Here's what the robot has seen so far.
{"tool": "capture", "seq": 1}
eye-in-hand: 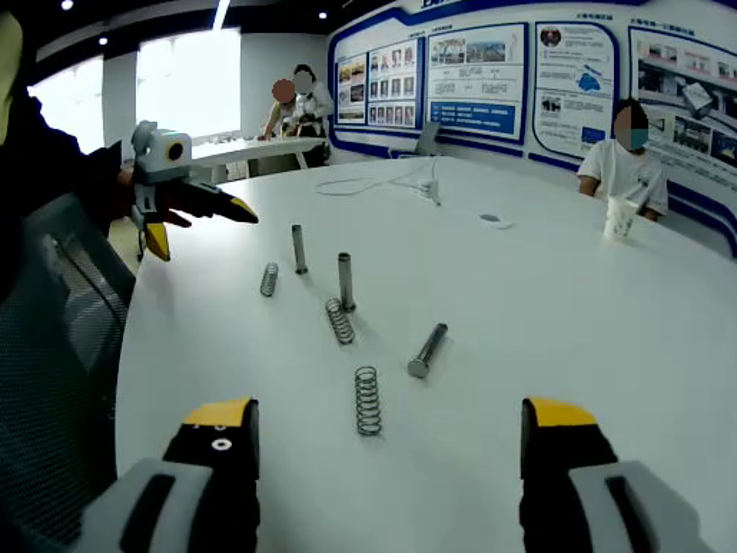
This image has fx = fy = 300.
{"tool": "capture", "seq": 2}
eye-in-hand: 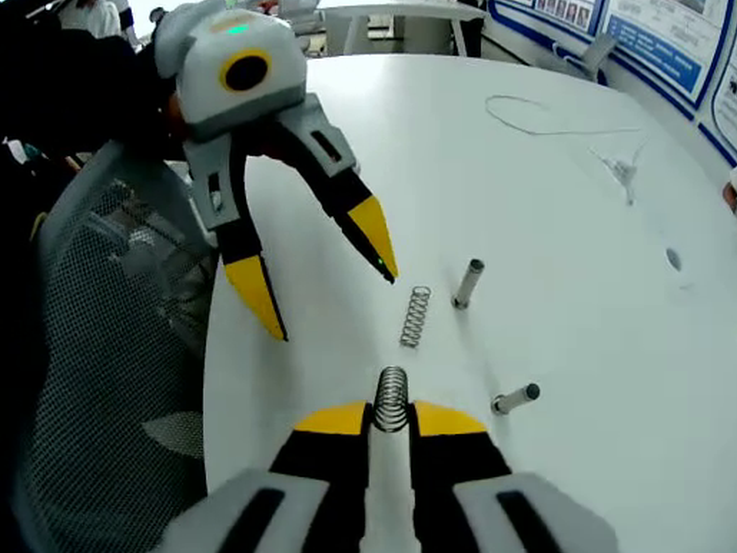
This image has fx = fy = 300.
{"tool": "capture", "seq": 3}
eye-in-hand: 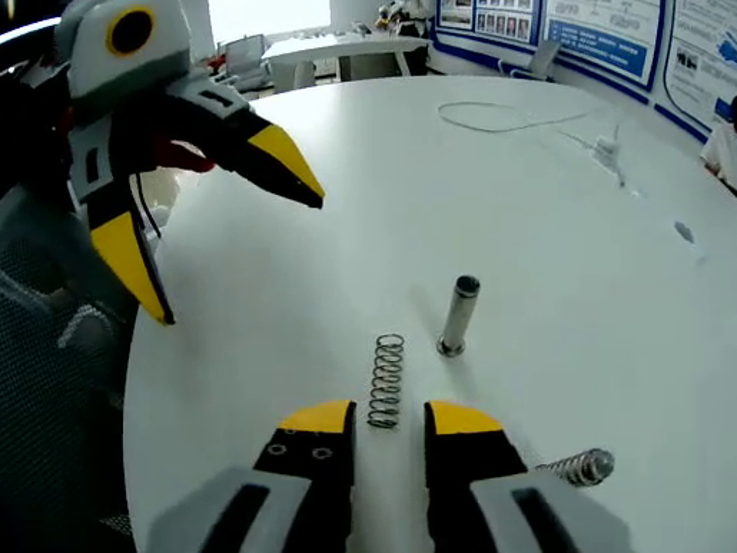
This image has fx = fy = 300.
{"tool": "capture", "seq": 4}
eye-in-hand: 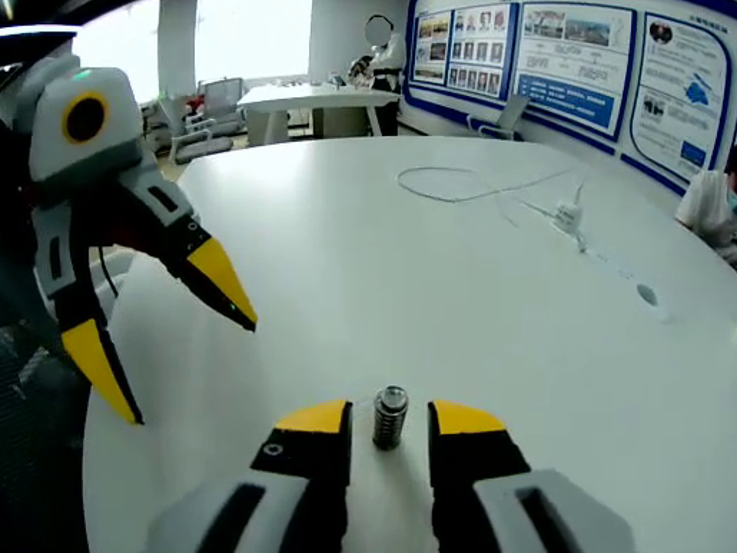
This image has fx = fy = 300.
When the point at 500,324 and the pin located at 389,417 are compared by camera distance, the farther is the point at 500,324.
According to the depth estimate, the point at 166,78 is 113.6 inches from the camera.
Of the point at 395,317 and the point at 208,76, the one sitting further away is the point at 208,76.
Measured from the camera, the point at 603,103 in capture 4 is 54.5 inches away.
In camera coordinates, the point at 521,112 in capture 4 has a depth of 77.1 inches.
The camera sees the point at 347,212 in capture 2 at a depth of 6.5 inches.
